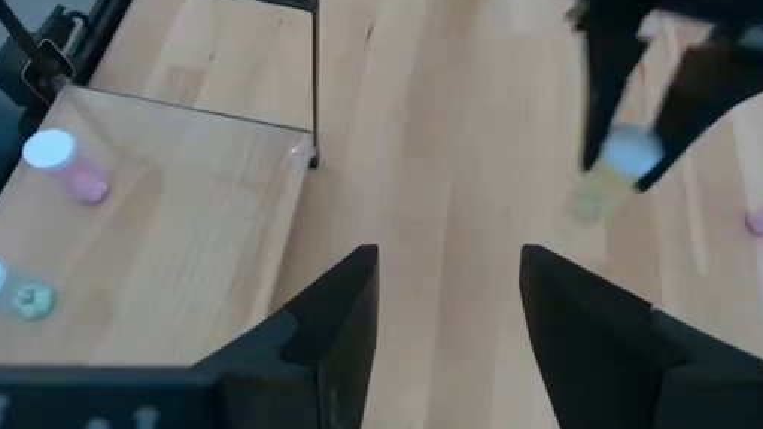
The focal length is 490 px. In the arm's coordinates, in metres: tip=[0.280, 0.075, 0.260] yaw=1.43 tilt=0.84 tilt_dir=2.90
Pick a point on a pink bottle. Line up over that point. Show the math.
Pink bottle: pixel (52, 155)
Spot straight below the gripper: (369, 383)
Error right in the picture ≈ -0.195 m
Error up in the picture ≈ 0.110 m
Picture right, in the arm's axes = (cos(yaw), sin(yaw)) = (cos(1.43), sin(1.43)) = (0.140, 0.990)
Picture up, in the arm's axes = (-sin(yaw), cos(yaw)) = (-0.990, 0.140)
Move = error right × picture right + error up × picture up = -0.195 × (0.140, 0.990) + 0.110 × (-0.990, 0.140) = (-0.136, -0.178) m
Target = tip + move = (0.280, 0.075) + (-0.136, -0.178) = (0.144, -0.103) m
Length of the move = √((-0.136)² + (-0.178)²) = 0.224 m
Lined up already (within 0.02 m)? 0.224 ≥ 0.02, so no
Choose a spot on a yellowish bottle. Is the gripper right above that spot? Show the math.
Yellowish bottle: pixel (632, 152)
Spot straight below the gripper: (369, 383)
Error right in the picture ≈ 0.110 m
Error up in the picture ≈ 0.084 m
Picture right, in the arm's axes = (cos(yaw), sin(yaw)) = (cos(1.43), sin(1.43)) = (0.140, 0.990)
Picture up, in the arm's axes = (-sin(yaw), cos(yaw)) = (-0.990, 0.140)
Move = error right × picture right + error up × picture up = 0.110 × (0.140, 0.990) + 0.084 × (-0.990, 0.140) = (-0.068, 0.121) m
Target = tip + move = (0.280, 0.075) + (-0.068, 0.121) = (0.212, 0.196) m
Length of the move = √((-0.068)² + 0.121²) = 0.139 m
Lined up (within 0.02 m)? 0.139 ≥ 0.02, so no
